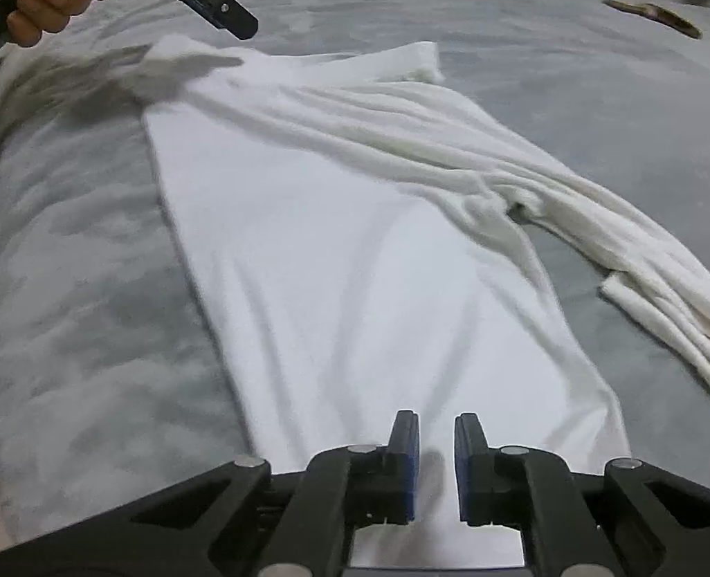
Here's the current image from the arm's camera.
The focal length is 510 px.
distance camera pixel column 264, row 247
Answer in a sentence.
By my estimate, pixel column 264, row 247 is 0.257m from the camera.

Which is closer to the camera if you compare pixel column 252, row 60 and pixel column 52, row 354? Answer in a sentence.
Comparing pixel column 252, row 60 and pixel column 52, row 354, the smaller distance from the camera belongs to pixel column 52, row 354.

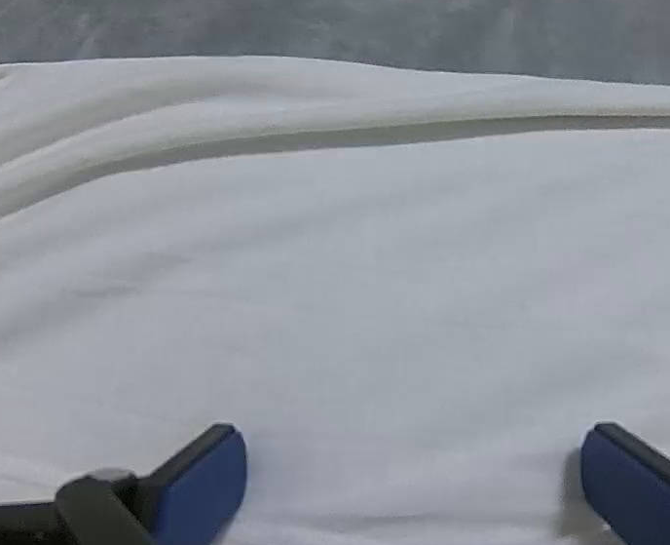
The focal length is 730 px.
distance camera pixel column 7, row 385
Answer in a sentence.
By my estimate, pixel column 7, row 385 is 0.166m from the camera.

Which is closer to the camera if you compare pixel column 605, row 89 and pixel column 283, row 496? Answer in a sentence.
Comparing pixel column 605, row 89 and pixel column 283, row 496, the smaller distance from the camera belongs to pixel column 283, row 496.

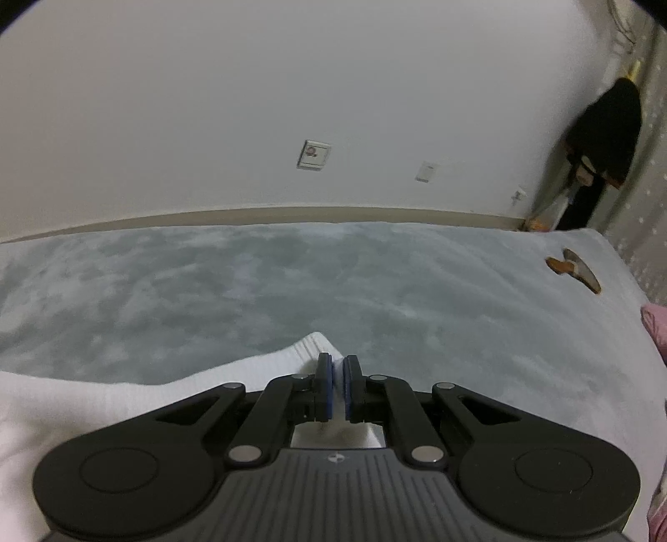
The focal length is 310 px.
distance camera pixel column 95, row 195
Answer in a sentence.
By my estimate, pixel column 95, row 195 is 0.630m from the camera.

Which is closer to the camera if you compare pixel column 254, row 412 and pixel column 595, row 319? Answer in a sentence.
Comparing pixel column 254, row 412 and pixel column 595, row 319, the smaller distance from the camera belongs to pixel column 254, row 412.

